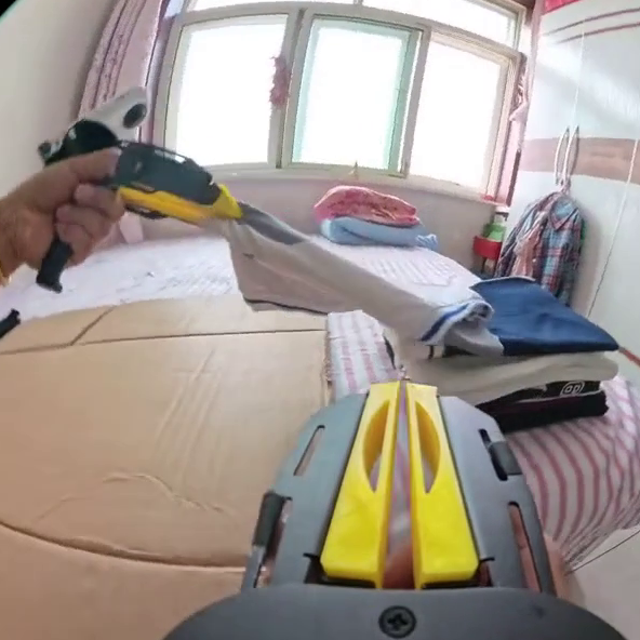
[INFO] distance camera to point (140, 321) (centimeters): 77.8
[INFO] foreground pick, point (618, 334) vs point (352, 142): point (618, 334)
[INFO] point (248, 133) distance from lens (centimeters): 248.0
